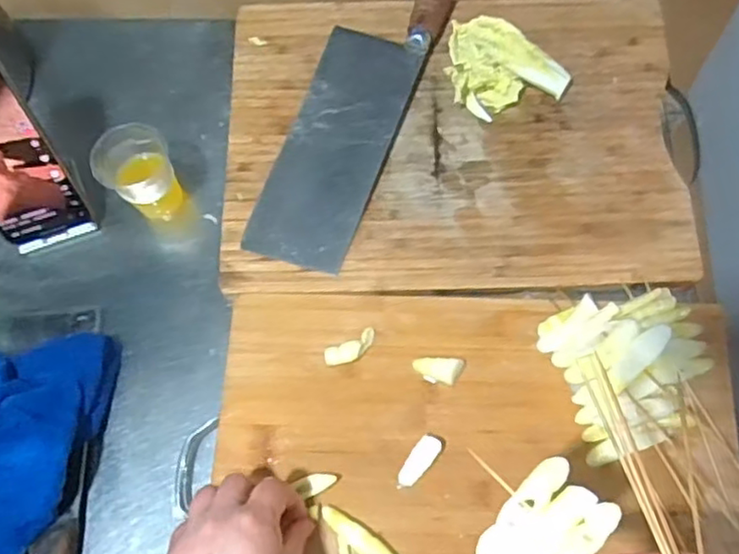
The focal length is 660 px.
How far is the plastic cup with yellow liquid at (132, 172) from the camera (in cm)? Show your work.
Edges: (116, 126), (156, 221)
True size ≈ 8.7 cm
Apparent size = √((156 − 116)² + (221 − 126)²) = 103 px
Depth = focal length × true size / apparent size = 660 × 8.7 / 103 = 55.7 cm
